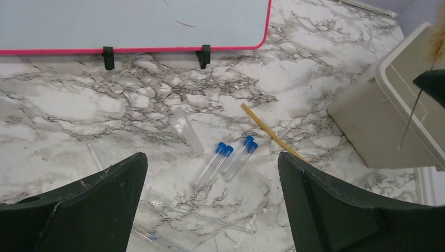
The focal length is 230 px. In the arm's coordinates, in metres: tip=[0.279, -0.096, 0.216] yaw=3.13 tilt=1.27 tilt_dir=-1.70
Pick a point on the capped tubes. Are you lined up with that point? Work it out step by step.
Capped tubes: at (239, 157)
Spot straight below the gripper: (167, 190)
Offset right in the image ≈ 0.111 m
Offset up in the image ≈ 0.057 m
Image right, in the arm's axes = (cos(yaw), sin(yaw)) = (cos(3.13), sin(3.13)) = (-1.000, 0.012)
Image up, in the arm's axes = (-sin(yaw), cos(yaw)) = (-0.012, -1.000)
Move = offset right · image right + offset up · image up = 0.111 · (-1.000, 0.012) + 0.057 · (-0.012, -1.000) = (-0.112, -0.056) m
Goal = tip + move = (0.279, -0.096) + (-0.112, -0.056) = (0.167, -0.152) m
Distance to move = √((-0.112)² + (-0.056)²) = 0.125 m
Lined up (within 0.02 m)? 0.125 ≥ 0.02, so no
